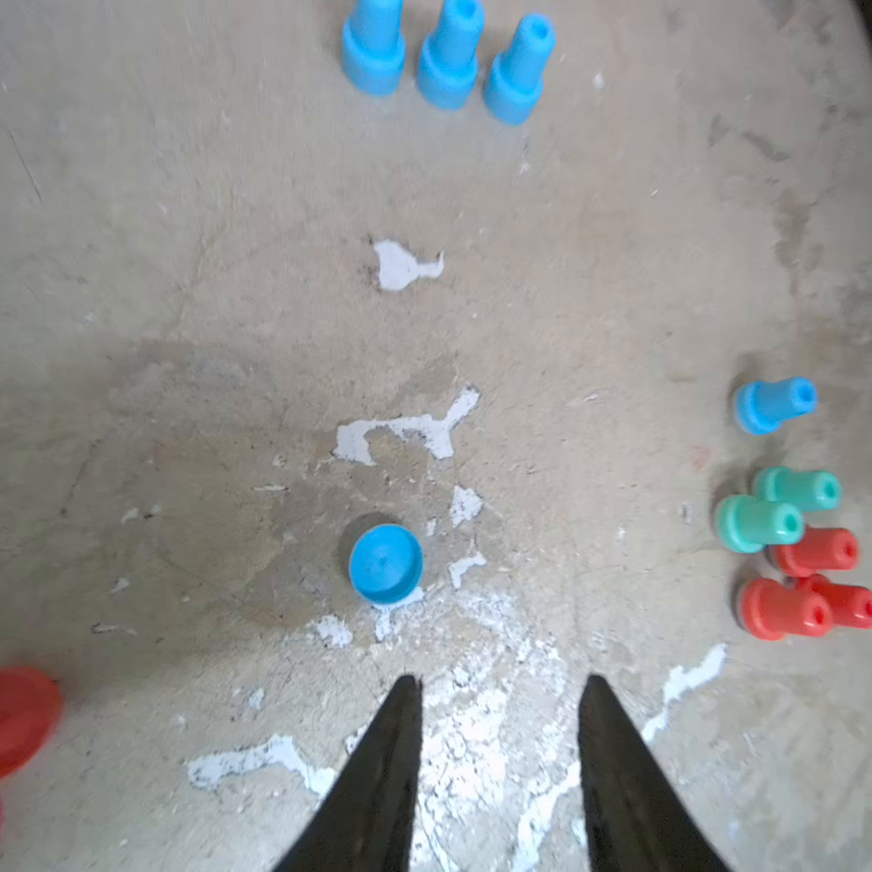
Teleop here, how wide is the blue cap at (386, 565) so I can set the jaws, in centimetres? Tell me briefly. The span of the blue cap at (386, 565) from edge to edge is 2.6 centimetres.
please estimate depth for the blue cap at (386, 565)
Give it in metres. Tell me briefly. The range from the camera to the blue cap at (386, 565) is 0.179 metres.
